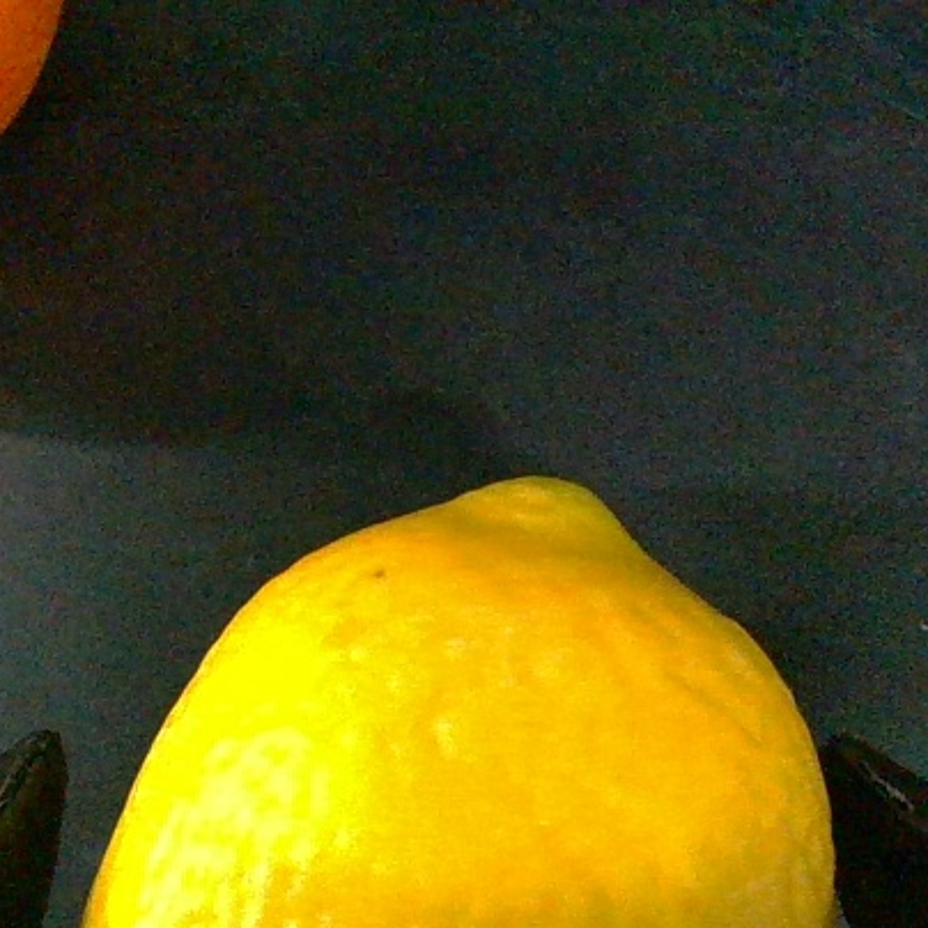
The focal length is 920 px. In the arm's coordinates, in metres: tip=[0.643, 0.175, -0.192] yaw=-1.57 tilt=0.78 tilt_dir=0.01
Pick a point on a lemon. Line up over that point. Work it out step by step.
Lemon: at (460, 805)
Going straight down, the gripper lands at: (427, 767)
Error right in the image: about 0.000 m
Error up in the image: about -0.004 m
Image right, in the arm's axes = (cos(yaw), sin(yaw)) = (cos(-1.57), sin(-1.57)) = (0.001, -1.000)
Image up, in the arm's axes = (-sin(yaw), cos(yaw)) = (1.000, 0.001)
Move = error right * image right + error up * image up = 0.000 * (0.001, -1.000) + (-0.004) * (1.000, 0.001) = (-0.004, 0.000) m
New position = tip + move = (0.643, 0.175) + (-0.004, 0.000) = (0.639, 0.175) m
Distance to move = sqrt((-0.004)^2 + 0.000^2) = 0.004 m
Lined up to begin with (within 0.02 m)? 0.004 < 0.02, so yes
